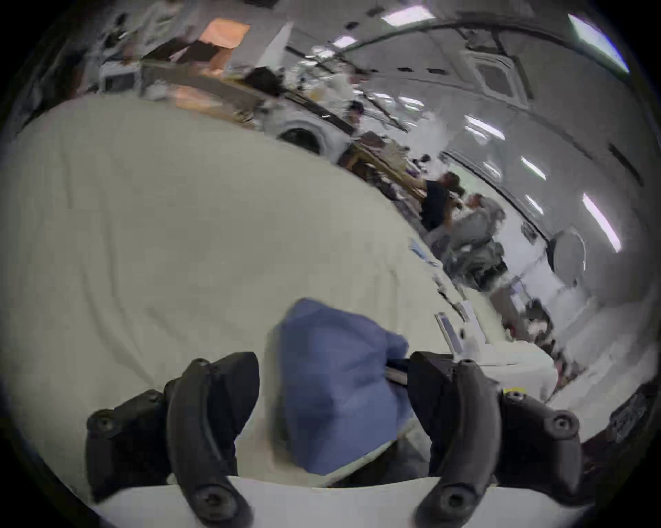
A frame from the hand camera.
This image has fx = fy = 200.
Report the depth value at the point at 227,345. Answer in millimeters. The point at 227,345 sits about 154 millimeters away.
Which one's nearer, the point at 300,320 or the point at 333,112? Should be the point at 300,320.
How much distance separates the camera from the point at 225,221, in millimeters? It's roughly 254 millimeters from the lens.
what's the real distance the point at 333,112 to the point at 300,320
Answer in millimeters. The distance is about 1369 millimeters.
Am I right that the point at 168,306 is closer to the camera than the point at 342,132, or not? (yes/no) yes
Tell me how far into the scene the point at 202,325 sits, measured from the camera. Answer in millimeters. Roughly 150 millimeters.
